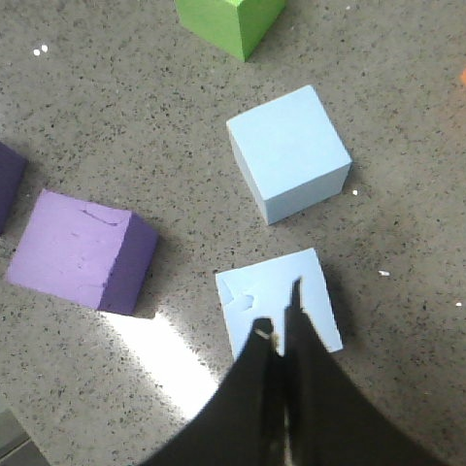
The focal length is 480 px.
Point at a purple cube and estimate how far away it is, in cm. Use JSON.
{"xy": [83, 252], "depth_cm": 27.7}
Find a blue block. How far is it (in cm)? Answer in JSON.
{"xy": [292, 159], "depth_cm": 28.9}
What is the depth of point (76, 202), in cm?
28.5
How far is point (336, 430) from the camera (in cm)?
6.9
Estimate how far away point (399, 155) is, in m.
0.354
